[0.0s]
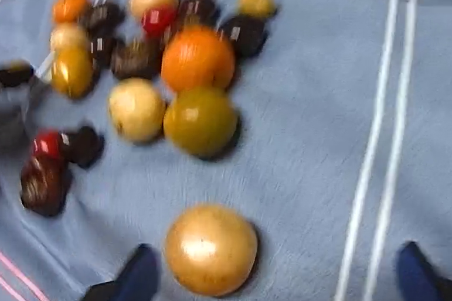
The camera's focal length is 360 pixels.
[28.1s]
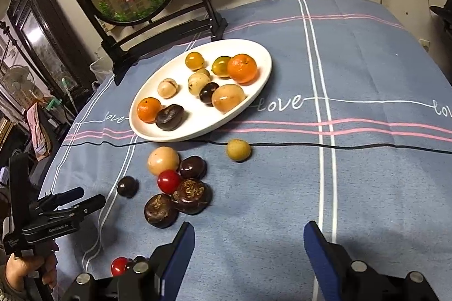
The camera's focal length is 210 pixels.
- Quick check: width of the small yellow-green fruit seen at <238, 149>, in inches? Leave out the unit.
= 1.2
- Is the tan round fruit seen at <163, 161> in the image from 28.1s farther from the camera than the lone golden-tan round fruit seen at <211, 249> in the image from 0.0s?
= Yes
